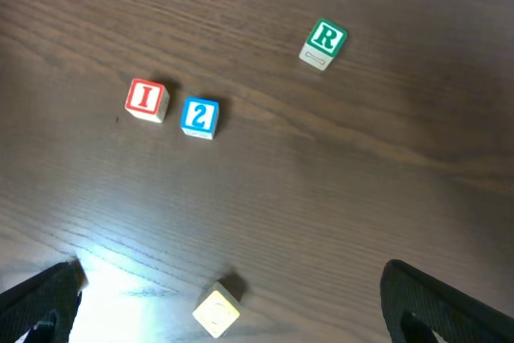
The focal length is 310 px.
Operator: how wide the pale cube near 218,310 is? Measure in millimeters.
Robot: about 35 mm
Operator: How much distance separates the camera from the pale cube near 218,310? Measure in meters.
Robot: about 0.266 m
